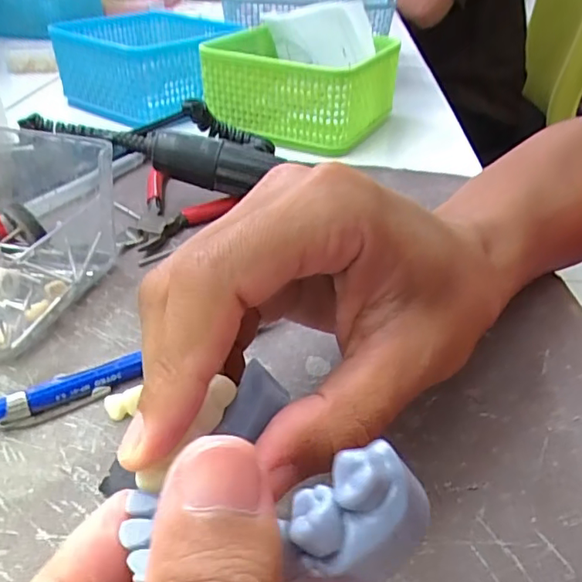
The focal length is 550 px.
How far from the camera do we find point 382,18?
503 mm

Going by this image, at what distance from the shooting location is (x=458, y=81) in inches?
41.41

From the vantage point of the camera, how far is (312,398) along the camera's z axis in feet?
0.464

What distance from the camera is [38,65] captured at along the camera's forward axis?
1.850 feet

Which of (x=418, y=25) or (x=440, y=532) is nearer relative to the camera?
(x=440, y=532)

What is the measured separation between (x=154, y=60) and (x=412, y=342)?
0.358m

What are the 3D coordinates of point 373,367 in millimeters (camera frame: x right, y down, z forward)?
(22, 20, 147)

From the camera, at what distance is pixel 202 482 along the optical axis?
90 mm

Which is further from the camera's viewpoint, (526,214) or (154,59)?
(154,59)

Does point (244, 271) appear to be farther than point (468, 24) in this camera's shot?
No

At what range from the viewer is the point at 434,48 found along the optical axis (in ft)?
3.189

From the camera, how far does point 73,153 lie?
0.260 metres

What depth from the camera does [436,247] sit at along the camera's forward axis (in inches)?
6.28

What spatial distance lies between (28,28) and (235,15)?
0.330m

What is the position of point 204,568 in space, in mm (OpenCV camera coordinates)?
(-13, 41, 82)

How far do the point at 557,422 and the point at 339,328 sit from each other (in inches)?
4.02

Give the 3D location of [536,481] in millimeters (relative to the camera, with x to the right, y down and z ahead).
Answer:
(81, 63, 182)

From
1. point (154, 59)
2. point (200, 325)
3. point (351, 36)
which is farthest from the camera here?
point (351, 36)

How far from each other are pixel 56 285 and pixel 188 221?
0.290 ft

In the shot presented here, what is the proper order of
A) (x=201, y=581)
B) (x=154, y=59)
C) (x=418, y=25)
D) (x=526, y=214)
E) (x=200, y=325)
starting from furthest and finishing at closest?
(x=418, y=25) > (x=154, y=59) > (x=526, y=214) > (x=200, y=325) > (x=201, y=581)

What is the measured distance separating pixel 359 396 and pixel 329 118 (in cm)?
30.2

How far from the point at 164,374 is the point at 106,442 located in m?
0.086

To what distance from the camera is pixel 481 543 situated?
0.165 m
